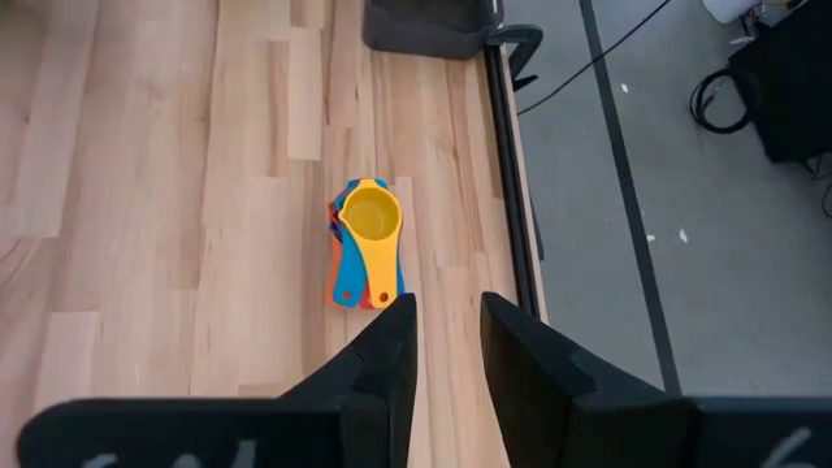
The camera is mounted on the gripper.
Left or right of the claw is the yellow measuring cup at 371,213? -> left
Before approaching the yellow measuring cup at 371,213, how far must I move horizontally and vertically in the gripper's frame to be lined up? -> left: 5.7 cm, down: 8.6 cm
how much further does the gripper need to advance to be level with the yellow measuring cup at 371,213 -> ~35.6 cm
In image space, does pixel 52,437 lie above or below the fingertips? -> below
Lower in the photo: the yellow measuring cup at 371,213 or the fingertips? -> the fingertips
